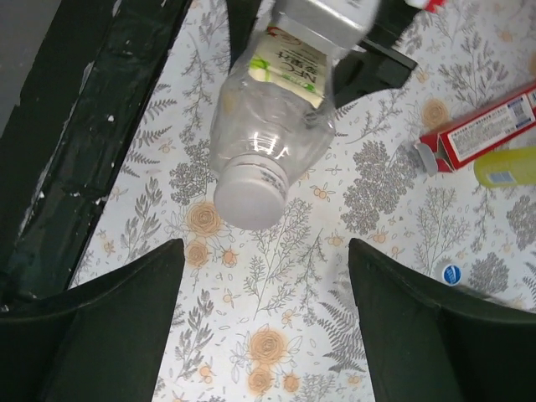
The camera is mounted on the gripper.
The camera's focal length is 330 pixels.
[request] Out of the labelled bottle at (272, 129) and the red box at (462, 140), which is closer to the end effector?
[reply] The labelled bottle
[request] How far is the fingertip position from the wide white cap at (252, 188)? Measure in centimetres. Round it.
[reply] 3 centimetres
